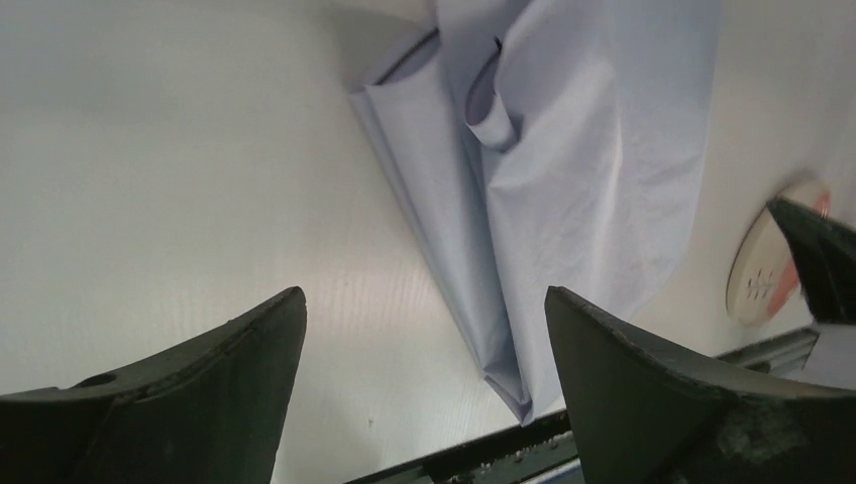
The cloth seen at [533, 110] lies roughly 15 cm from the fingertips.
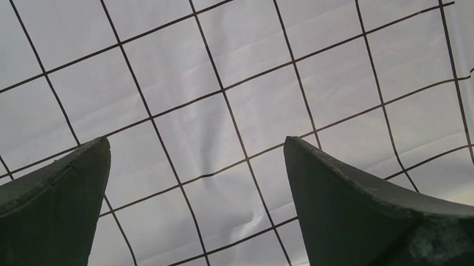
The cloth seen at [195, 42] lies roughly 19 cm from the fingertips.
